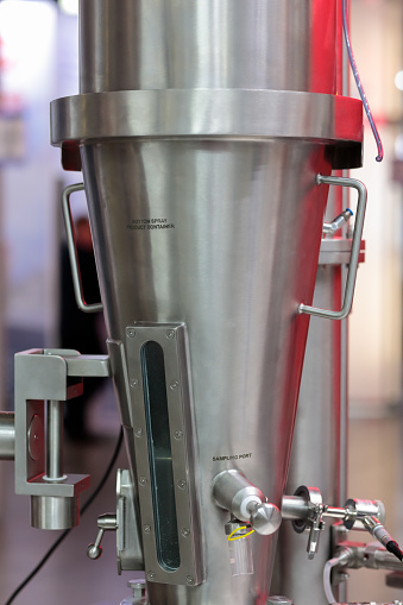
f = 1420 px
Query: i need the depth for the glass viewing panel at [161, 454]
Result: about 147 cm
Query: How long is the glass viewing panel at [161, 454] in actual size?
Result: about 24 cm
